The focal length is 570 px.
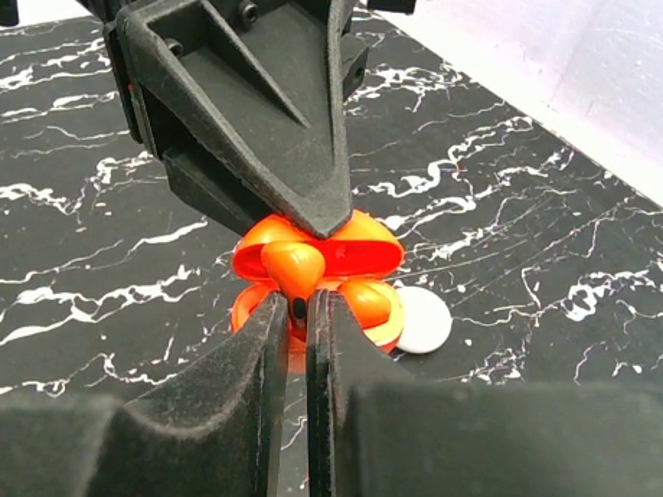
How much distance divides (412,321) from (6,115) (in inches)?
15.33

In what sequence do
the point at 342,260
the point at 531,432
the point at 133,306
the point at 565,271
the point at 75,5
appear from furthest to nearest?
the point at 75,5 → the point at 565,271 → the point at 133,306 → the point at 342,260 → the point at 531,432

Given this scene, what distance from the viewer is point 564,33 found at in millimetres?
596

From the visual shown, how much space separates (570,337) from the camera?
0.416 metres

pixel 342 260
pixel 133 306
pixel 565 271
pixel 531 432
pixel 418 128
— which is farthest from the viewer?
pixel 418 128

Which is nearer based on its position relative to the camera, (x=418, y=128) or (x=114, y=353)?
(x=114, y=353)

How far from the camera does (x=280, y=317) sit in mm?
127

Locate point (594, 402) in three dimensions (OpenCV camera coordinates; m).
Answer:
(0.016, 0.009, 0.034)

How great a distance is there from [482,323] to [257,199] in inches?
10.88

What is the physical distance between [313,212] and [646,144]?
1.773 ft

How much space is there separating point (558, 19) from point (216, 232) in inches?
17.08

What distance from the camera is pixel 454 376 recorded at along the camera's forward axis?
378 millimetres

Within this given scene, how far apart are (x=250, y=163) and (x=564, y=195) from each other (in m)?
0.456

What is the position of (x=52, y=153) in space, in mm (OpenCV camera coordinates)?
(-230, -78, 463)

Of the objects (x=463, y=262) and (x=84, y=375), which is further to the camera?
(x=463, y=262)

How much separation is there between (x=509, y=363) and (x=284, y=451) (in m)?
0.168

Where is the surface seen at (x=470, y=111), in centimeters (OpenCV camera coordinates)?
(15.1, -14.9, 61.2)

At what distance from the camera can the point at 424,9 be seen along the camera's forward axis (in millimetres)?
720

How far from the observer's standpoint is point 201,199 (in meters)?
0.195

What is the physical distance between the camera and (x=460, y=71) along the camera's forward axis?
2.202 feet

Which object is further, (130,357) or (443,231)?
(443,231)

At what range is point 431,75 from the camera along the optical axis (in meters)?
0.654

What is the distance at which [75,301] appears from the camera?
37.1 centimetres
